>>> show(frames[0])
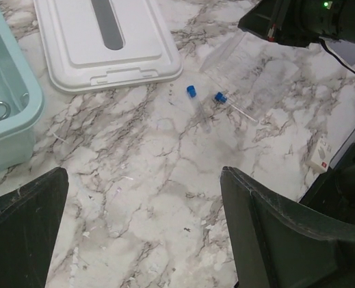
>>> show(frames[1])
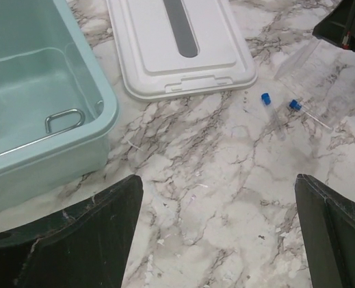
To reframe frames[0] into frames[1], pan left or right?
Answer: left
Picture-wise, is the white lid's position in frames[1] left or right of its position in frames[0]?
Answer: right
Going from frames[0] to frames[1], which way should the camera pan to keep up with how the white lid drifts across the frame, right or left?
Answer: right
